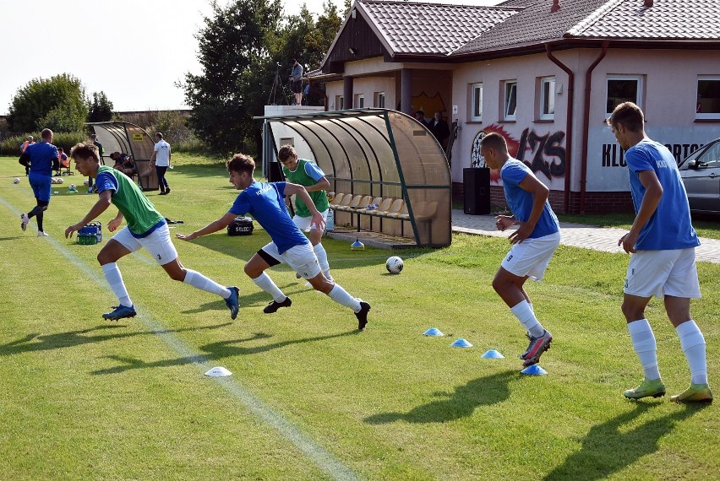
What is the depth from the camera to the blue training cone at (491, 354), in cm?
781.8
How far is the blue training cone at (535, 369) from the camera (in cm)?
719.9
